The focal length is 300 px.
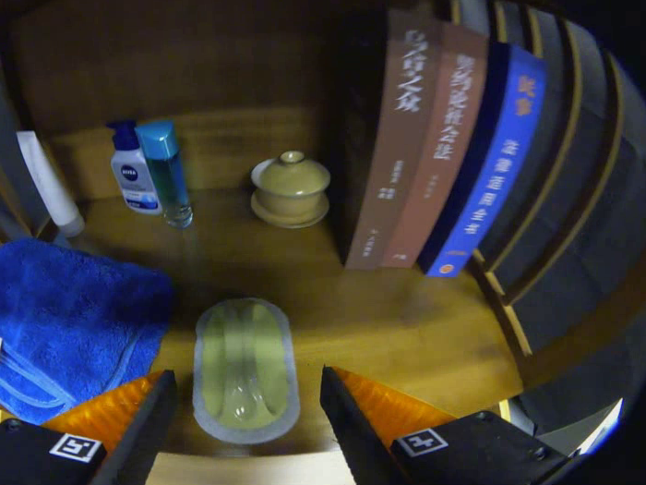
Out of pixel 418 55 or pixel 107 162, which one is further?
pixel 107 162

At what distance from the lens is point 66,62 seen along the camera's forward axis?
179 millimetres

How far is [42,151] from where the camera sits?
0.192 m

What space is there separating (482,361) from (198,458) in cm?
25.5

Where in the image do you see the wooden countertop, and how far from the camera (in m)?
(389, 315), 0.264 m

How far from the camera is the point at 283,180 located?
29.3 centimetres

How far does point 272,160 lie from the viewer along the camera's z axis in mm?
335

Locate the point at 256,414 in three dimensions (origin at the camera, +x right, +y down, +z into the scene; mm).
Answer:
(-34, 120, 154)

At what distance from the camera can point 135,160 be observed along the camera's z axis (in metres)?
0.258

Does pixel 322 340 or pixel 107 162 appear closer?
pixel 322 340

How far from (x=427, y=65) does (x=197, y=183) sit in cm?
31.7

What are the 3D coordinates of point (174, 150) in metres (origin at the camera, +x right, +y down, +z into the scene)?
(-0.133, -0.102, 0.245)

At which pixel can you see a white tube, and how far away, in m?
(50, 182), 0.219 m

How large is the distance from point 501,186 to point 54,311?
1.188 feet

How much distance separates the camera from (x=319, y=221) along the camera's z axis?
0.344m

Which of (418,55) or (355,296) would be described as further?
(355,296)

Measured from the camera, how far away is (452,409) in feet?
0.657

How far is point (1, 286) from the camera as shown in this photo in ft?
0.441

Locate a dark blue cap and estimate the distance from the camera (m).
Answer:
(124, 139), 0.242 m

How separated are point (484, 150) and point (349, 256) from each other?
0.165 m
